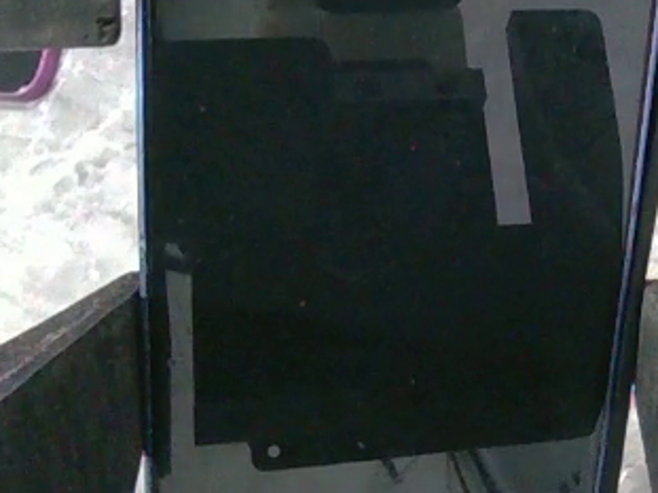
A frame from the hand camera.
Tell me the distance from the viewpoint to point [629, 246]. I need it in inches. 5.1 inches
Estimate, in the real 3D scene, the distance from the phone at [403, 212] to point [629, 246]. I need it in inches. 1.3 inches
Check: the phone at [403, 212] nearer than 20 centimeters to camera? yes
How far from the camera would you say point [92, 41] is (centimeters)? 17.9 centimeters
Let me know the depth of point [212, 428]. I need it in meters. 0.139 meters
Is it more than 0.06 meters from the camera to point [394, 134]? yes
